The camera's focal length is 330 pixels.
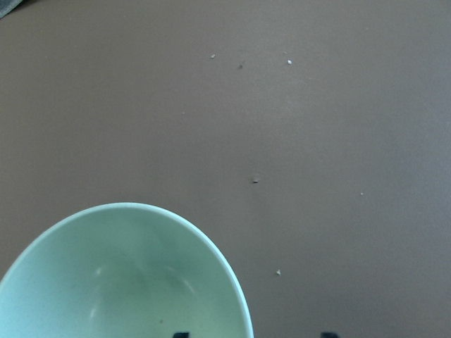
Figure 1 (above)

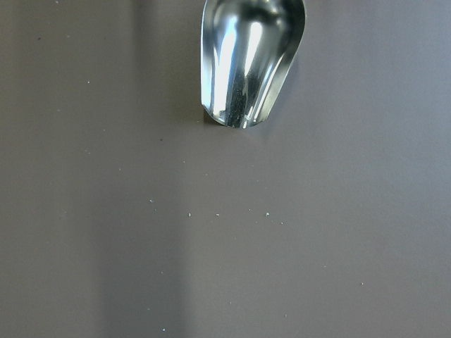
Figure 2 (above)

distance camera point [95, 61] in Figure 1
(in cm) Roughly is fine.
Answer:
About 28 centimetres.
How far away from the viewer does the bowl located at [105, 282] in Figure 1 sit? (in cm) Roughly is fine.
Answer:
About 20 centimetres.
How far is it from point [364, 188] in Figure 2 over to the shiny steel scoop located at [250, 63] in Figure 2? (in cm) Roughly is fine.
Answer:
About 17 centimetres.
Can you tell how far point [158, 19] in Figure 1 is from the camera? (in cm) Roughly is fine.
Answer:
About 29 centimetres.
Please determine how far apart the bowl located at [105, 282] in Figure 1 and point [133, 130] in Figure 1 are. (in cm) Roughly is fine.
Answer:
About 11 centimetres.
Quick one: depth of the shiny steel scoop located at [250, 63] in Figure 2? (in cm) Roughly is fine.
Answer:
About 32 centimetres.
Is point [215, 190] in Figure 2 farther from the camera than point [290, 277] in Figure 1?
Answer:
Yes.
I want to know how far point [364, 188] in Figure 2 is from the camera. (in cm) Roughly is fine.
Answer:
About 34 centimetres.
